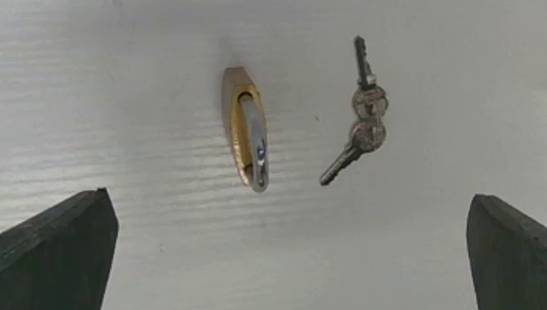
the spot at pixel column 533, row 142 range from camera (millimeters)	294
the spot at pixel column 161, row 82 vs the spot at pixel column 90, row 290 farther	spot at pixel column 161, row 82
the spot at pixel column 444, row 88 camera range (millimeters)	278
depth at the spot at pixel column 223, row 99 (millimeters)	258
farther of the spot at pixel column 30, row 254 and the spot at pixel column 437, row 22	spot at pixel column 437, row 22
3D distance between the spot at pixel column 30, row 254 and the spot at pixel column 223, row 99 (millimeters)	155
